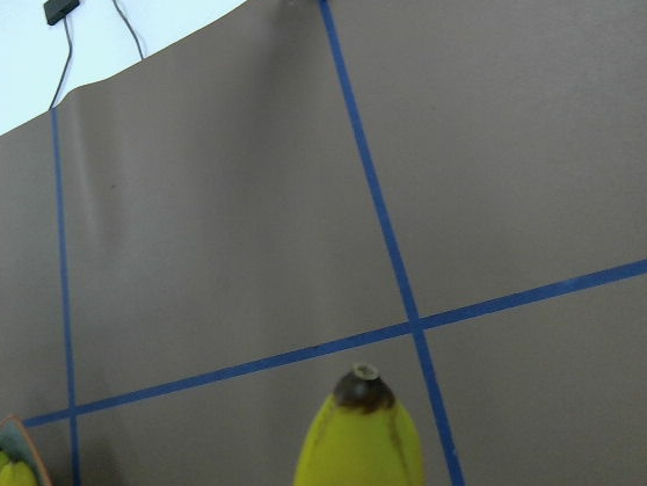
Q1. depth of point (603, 428)
Measure in inches.
A1. 15.5

Q2. distance from camera to point (377, 333)? Measure in inches.
A2. 18.7

Q3. Point (437, 465) — depth? Measure in inches.
A3. 17.1

